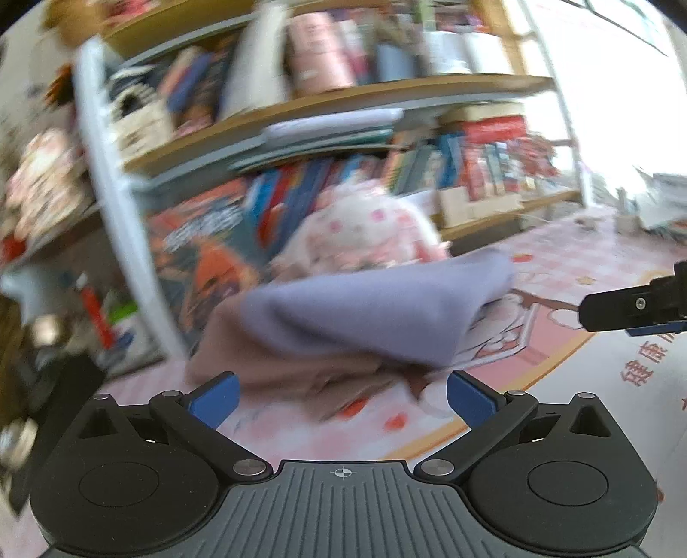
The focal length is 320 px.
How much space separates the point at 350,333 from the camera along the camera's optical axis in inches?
10.03

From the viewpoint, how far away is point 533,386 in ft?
0.692

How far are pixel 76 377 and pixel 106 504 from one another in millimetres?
576

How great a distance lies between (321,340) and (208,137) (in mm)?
390

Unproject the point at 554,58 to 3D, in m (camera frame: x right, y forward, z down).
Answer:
(0.504, 0.481, -0.568)

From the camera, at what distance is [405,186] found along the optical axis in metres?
0.592

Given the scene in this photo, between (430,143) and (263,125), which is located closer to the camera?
(263,125)

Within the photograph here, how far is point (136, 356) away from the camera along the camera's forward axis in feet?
1.700

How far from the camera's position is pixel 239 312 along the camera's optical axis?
10.12 inches

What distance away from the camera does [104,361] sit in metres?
0.514

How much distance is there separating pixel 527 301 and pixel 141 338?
2.075ft

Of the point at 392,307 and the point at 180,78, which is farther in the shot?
the point at 180,78

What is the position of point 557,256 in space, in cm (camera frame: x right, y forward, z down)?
(32.8, 41.2, -6.1)

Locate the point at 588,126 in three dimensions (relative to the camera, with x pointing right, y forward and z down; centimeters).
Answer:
(71.4, 63.3, -49.5)

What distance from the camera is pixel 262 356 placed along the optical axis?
10.98 inches

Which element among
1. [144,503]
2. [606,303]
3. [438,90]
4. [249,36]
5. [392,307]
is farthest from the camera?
[438,90]

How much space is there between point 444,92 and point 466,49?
11.0cm

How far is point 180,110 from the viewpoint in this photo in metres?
0.451

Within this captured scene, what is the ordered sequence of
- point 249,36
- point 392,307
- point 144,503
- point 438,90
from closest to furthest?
1. point 144,503
2. point 392,307
3. point 249,36
4. point 438,90

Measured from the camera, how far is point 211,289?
444 mm

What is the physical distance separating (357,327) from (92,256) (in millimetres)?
800

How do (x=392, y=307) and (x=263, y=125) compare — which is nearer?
(x=392, y=307)

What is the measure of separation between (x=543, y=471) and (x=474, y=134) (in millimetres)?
712
